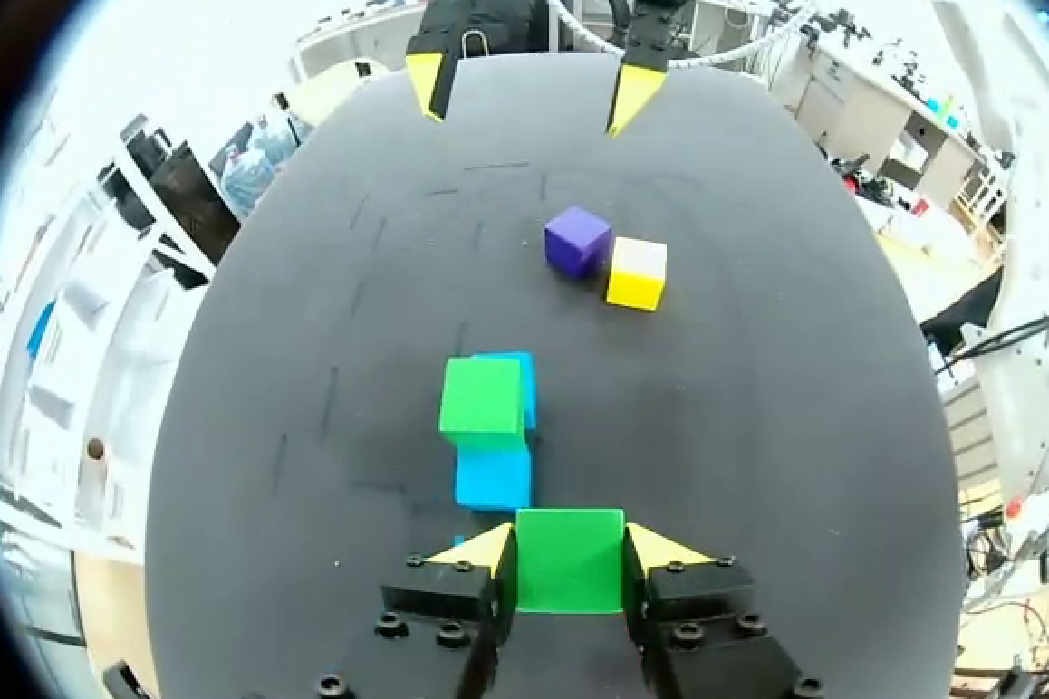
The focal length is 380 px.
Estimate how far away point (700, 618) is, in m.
0.063
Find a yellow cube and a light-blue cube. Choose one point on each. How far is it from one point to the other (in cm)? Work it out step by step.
Yellow cube: at (636, 277), depth ~ 20.5 cm
Light-blue cube: at (491, 480), depth ~ 15.9 cm
Offset across the image ~ 12.3 cm
Depth offset = 20.5 - 15.9 = 4.6 cm
Distance = sqrt(offset across the image**2 + depth offset**2) = sqrt(12.3**2 + 4.6**2) = 13.1 cm
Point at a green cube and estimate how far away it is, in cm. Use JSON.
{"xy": [569, 547], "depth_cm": 9.9}
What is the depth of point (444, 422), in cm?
13.8
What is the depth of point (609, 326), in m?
0.225
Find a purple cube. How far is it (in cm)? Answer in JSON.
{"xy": [577, 239], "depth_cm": 21.3}
